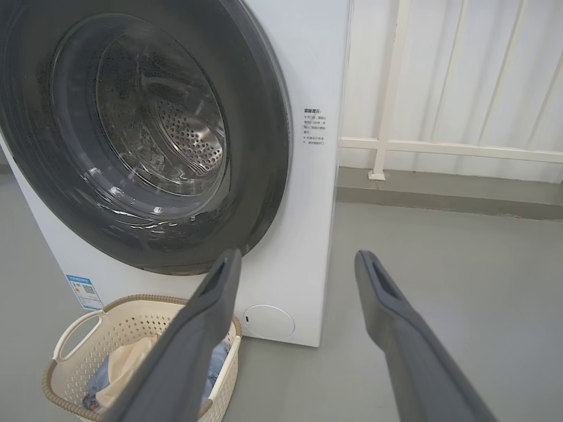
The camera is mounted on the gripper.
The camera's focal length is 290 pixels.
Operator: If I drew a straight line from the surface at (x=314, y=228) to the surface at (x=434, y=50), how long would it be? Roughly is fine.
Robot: approximately 987 millimeters
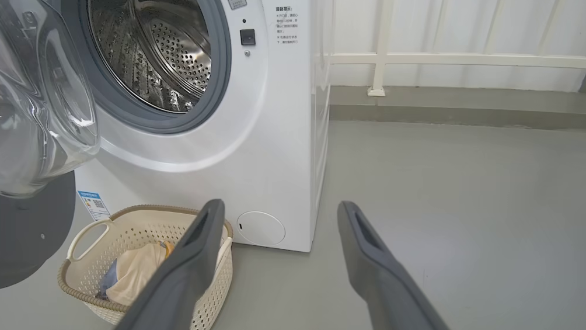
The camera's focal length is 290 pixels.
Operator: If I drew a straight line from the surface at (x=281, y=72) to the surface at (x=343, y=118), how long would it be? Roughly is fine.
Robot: approximately 842 millimeters
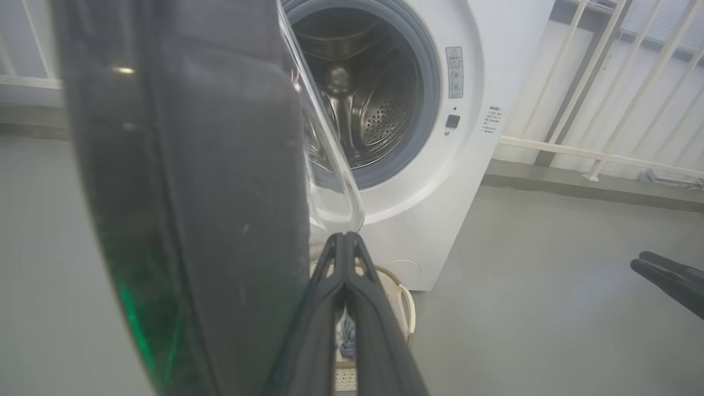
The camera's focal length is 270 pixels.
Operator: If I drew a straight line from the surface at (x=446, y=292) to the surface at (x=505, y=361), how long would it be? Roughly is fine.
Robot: approximately 197 millimeters
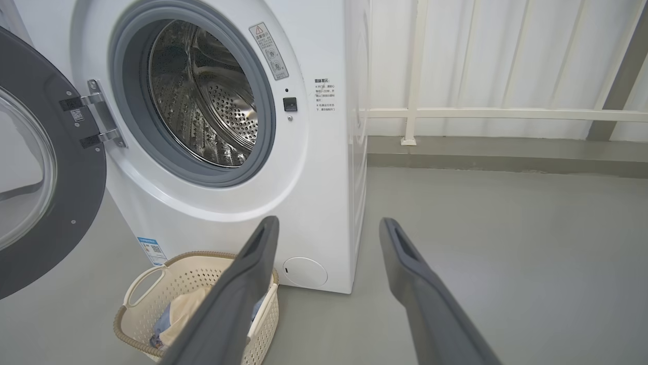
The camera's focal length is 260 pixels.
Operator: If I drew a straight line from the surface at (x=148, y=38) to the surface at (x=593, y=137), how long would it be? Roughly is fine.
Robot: approximately 1667 millimeters
